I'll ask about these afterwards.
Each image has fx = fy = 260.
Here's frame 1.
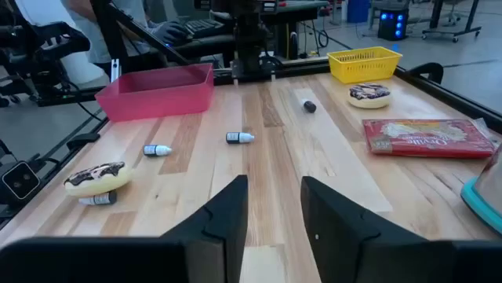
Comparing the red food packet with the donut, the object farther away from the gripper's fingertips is the red food packet.
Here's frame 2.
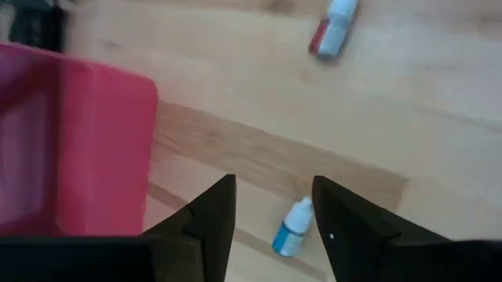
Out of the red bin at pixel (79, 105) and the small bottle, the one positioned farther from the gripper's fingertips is the red bin.
